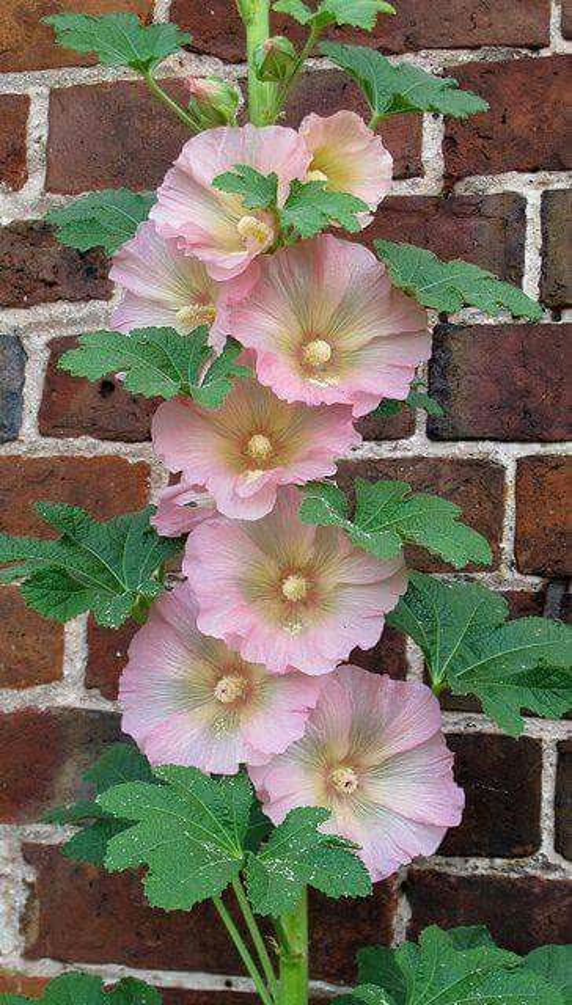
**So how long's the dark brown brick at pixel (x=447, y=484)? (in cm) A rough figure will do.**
11

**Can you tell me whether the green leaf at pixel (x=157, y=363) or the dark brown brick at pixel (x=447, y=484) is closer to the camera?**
green leaf

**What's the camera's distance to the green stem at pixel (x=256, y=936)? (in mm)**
1162

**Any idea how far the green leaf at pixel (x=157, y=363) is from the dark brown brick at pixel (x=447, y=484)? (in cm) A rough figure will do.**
30

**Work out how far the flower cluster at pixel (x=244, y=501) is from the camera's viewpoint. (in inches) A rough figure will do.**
43

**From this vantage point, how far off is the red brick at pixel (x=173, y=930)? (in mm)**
1357

